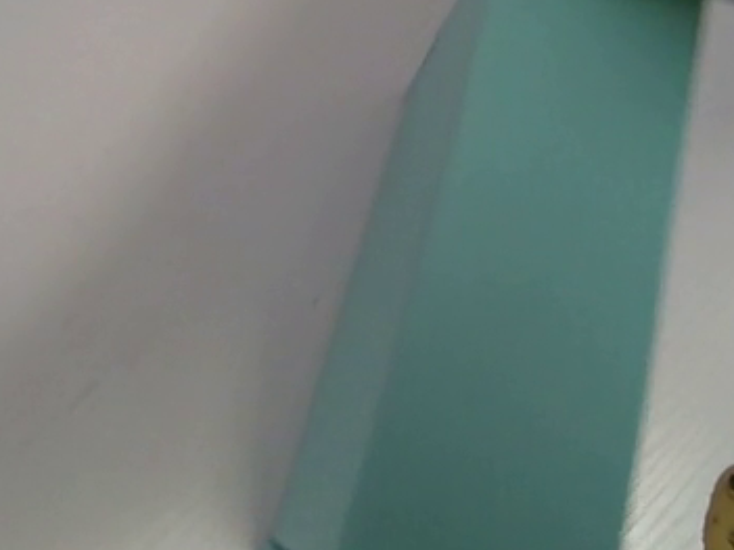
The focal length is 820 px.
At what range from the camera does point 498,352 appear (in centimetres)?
14.6

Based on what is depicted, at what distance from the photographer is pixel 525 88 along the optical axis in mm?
161

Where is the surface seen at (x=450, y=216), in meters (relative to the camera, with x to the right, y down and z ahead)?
(0.015, -0.011, 0.150)

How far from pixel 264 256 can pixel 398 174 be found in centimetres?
4.9

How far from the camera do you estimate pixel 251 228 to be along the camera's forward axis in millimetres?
239

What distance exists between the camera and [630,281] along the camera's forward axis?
0.513ft

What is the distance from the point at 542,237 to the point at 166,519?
128 mm

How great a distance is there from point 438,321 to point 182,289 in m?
0.107

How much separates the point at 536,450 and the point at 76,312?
135 mm

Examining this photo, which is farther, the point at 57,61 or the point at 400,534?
the point at 57,61

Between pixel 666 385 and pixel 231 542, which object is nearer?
pixel 231 542

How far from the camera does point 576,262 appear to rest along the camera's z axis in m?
0.154

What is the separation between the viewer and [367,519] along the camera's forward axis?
13.4 centimetres

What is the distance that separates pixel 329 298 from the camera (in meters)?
0.241

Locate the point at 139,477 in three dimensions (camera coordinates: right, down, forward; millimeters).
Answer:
(-61, 54, 218)

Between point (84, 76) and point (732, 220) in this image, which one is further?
point (732, 220)

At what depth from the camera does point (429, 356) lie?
0.143 m

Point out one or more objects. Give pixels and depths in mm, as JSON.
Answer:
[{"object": "box", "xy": [523, 331], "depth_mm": 148}]
